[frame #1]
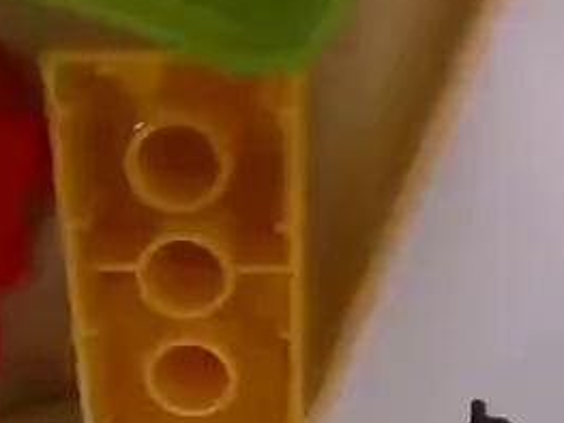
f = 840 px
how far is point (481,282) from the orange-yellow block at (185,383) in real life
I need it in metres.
0.053 metres
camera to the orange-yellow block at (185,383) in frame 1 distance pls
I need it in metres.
0.123 metres
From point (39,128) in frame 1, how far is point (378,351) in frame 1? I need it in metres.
0.072 metres
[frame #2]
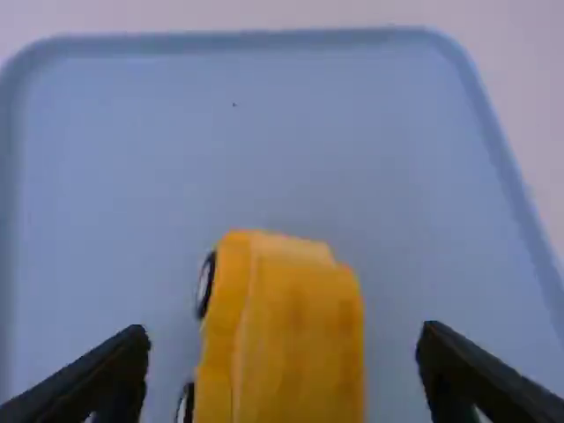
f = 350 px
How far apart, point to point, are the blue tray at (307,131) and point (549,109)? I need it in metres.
0.178 metres
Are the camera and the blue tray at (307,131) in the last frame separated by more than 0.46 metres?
no
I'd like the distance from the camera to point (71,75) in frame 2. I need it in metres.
0.190 metres
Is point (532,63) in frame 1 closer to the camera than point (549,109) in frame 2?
yes
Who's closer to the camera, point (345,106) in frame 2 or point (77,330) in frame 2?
point (77,330) in frame 2
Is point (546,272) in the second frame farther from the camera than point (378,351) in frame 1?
yes
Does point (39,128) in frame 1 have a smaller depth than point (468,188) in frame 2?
yes
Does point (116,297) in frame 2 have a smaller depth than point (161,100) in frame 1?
no
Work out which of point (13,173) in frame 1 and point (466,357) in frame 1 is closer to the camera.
point (13,173) in frame 1
